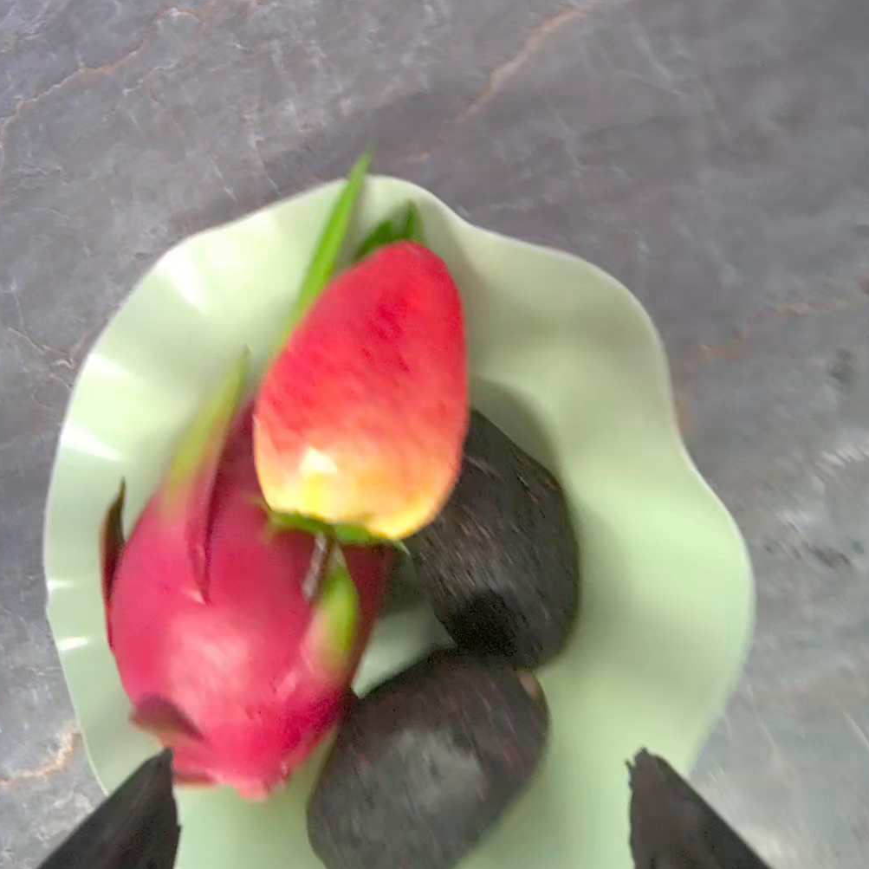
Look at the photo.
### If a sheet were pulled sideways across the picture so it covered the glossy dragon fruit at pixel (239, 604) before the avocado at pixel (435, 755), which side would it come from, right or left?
left

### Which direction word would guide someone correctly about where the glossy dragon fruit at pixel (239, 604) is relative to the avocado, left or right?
left

